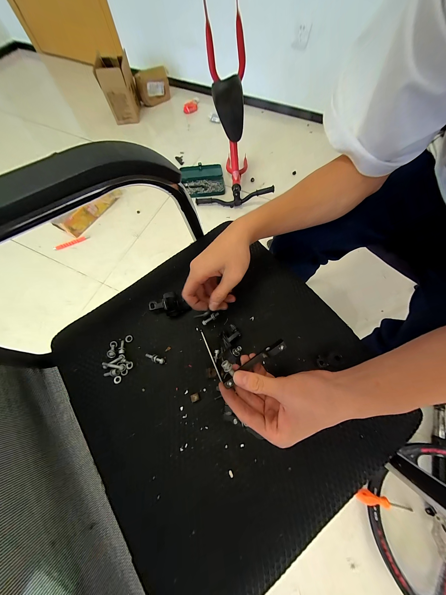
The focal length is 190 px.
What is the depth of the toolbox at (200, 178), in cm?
108.9
